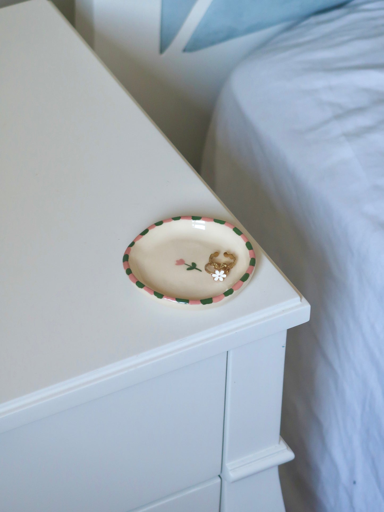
larger by longest dimension, the ceramic trinket dish @ (190, 261) vs the white decorative molding: the ceramic trinket dish
distance camera to the white decorative molding: 0.652 metres
